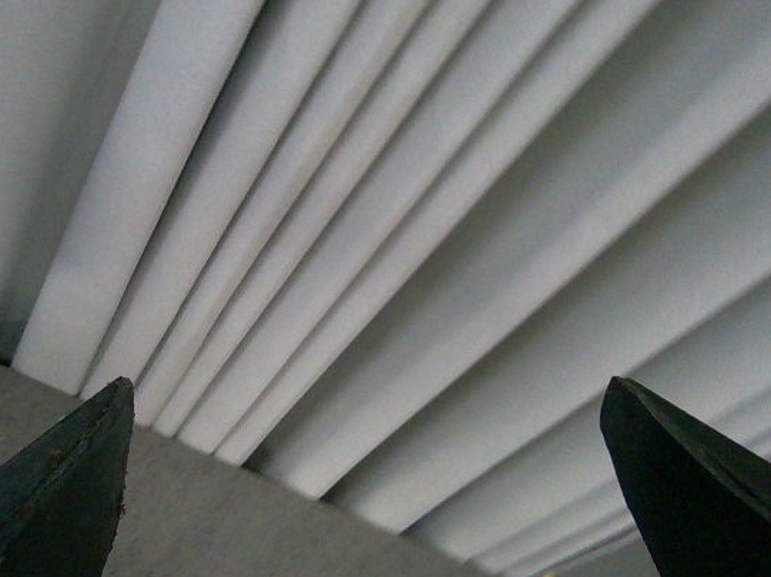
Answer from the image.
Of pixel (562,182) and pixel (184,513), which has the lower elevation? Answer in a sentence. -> Of pixel (562,182) and pixel (184,513), pixel (184,513) is lower.
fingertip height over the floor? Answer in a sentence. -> The tool tip's height over the floor is 0.35 m.
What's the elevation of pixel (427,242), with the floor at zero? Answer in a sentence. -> Relative to the floor, the height of pixel (427,242) is 0.28 m.
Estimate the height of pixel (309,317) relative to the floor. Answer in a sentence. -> Relative to the floor, the height of pixel (309,317) is 0.19 m.
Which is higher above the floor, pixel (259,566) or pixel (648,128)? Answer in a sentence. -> Of pixel (259,566) and pixel (648,128), pixel (648,128) is higher.
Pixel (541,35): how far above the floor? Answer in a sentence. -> Relative to the floor, the height of pixel (541,35) is 0.41 m.
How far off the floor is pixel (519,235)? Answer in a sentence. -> Measured up from the floor, pixel (519,235) is at 0.31 m.
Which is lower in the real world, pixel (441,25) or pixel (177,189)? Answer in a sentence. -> The one that's lower is pixel (177,189).
